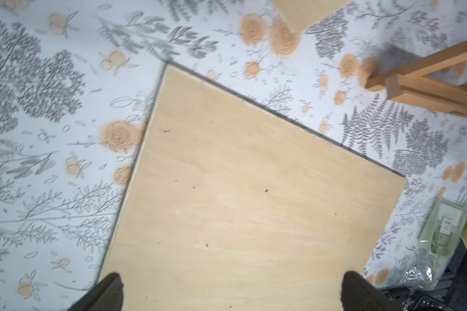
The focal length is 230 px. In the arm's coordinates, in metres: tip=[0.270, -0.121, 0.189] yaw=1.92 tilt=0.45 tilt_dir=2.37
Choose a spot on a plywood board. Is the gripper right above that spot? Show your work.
Plywood board: pixel (256, 210)
Going straight down, the gripper lands at: (168, 162)
Offset right in the image ~ 0.109 m
Offset up in the image ~ -0.077 m
Image right, in the arm's axes = (cos(yaw), sin(yaw)) = (cos(1.92), sin(1.92)) = (-0.342, 0.940)
Image up, in the arm's axes = (-sin(yaw), cos(yaw)) = (-0.940, -0.342)
Move = offset right * image right + offset up * image up = 0.109 * (-0.342, 0.940) + (-0.077) * (-0.940, -0.342) = (0.035, 0.129) m
New position = tip + move = (0.270, -0.121) + (0.035, 0.129) = (0.305, 0.008) m
Length of the move = sqrt(0.035**2 + 0.129**2) = 0.134 m
Lined up (within 0.02 m)? 0.134 >= 0.02, so no
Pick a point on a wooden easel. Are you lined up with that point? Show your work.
Wooden easel: pixel (414, 89)
Going straight down, the gripper lands at: (168, 162)
Offset right in the image ~ 0.298 m
Offset up in the image ~ 0.069 m
Image right, in the arm's axes = (cos(yaw), sin(yaw)) = (cos(1.92), sin(1.92)) = (-0.342, 0.940)
Image up, in the arm's axes = (-sin(yaw), cos(yaw)) = (-0.940, -0.342)
Move = offset right * image right + offset up * image up = 0.298 * (-0.342, 0.940) + 0.069 * (-0.940, -0.342) = (-0.167, 0.257) m
New position = tip + move = (0.270, -0.121) + (-0.167, 0.257) = (0.103, 0.136) m
Length of the move = sqrt((-0.167)**2 + 0.257**2) = 0.306 m
Lined up (within 0.02 m)? 0.306 >= 0.02, so no
